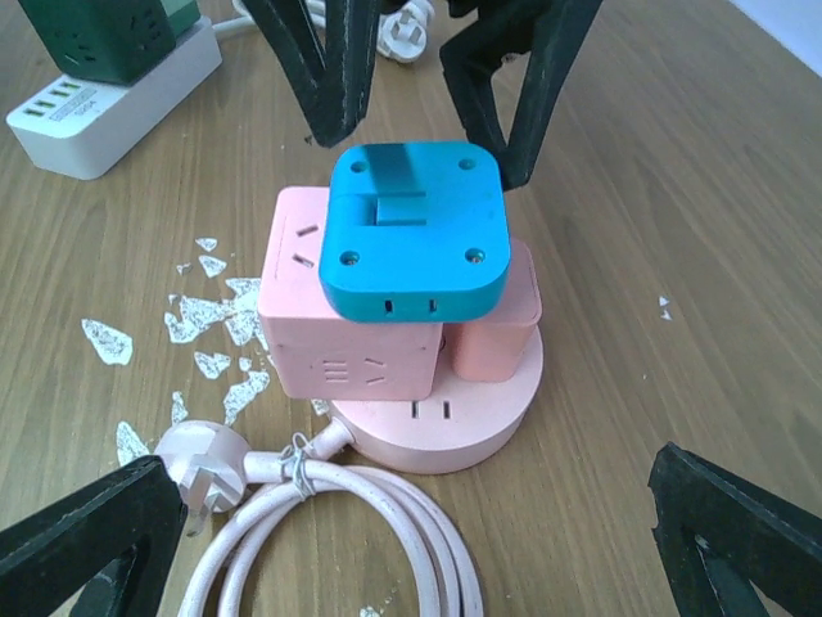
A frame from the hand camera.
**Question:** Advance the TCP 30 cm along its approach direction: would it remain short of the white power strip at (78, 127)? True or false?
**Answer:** false

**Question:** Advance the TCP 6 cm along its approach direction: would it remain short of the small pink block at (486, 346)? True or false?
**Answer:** true

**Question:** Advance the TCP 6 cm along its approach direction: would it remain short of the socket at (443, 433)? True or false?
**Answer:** true

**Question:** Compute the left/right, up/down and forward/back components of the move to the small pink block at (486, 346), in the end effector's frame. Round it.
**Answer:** You'd move 3 cm right, 2 cm down and 9 cm forward.

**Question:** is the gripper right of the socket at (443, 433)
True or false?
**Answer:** false

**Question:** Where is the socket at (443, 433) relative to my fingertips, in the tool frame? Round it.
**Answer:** Measured from the fingertips in the tool frame, the socket at (443, 433) lies 1 cm right, 6 cm down and 8 cm forward.

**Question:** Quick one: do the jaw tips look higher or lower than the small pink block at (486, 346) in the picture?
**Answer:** In the picture, the jaw tips appear lower than the small pink block at (486, 346).

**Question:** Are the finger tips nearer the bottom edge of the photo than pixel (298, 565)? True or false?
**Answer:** False.

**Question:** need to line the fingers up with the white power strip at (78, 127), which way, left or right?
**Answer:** Going by the photo, left.

